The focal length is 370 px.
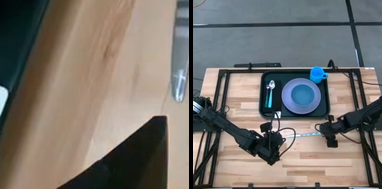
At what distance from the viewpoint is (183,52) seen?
0.260m

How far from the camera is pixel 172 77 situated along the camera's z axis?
261mm

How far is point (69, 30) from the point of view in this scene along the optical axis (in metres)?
0.301

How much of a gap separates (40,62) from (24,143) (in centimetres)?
6.3

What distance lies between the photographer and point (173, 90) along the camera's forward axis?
0.848 ft

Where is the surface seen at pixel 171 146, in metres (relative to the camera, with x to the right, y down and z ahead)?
(0.054, 0.037, 0.252)

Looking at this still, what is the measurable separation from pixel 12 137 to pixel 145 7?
0.142 meters

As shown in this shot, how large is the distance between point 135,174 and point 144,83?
20.3 centimetres

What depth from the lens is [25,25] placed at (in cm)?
31.0

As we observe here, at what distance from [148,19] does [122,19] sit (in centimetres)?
2.2

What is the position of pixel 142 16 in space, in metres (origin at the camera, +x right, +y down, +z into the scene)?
(0.037, -0.061, 0.279)

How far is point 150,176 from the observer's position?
75mm

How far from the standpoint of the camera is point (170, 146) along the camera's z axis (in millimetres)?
252

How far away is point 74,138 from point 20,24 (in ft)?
0.344

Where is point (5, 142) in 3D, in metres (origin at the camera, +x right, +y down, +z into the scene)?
(-0.065, 0.036, 0.303)

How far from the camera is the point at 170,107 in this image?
0.257 meters

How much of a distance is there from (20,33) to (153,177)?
0.828ft

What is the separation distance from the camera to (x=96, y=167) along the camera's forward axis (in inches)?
2.96
